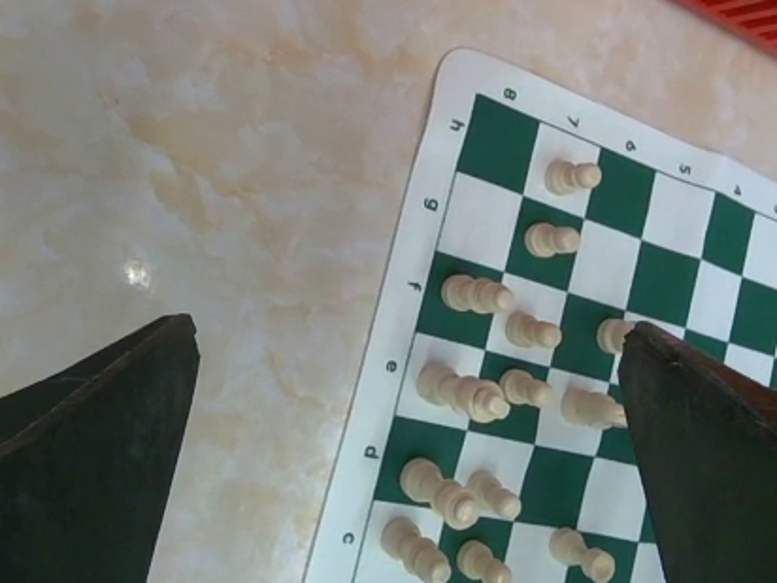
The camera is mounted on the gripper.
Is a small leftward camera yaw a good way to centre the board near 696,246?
no
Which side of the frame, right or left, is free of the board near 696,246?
left
